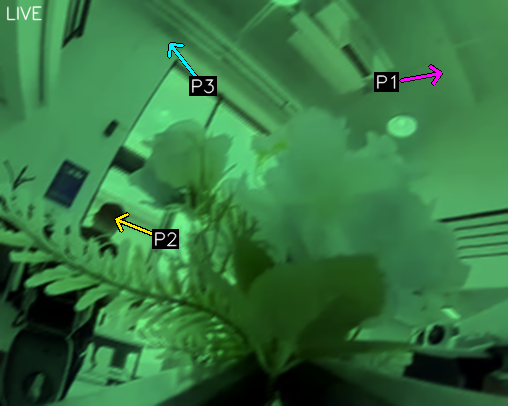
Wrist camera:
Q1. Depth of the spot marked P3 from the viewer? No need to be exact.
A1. The camera is 3.9 metres from the spot marked P3.

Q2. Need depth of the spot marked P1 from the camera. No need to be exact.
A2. 4.3 metres.

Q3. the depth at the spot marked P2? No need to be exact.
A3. The camera is 1.7 metres from the spot marked P2.

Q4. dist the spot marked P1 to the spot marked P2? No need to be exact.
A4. Roughly 5.8 metres in a straight line.

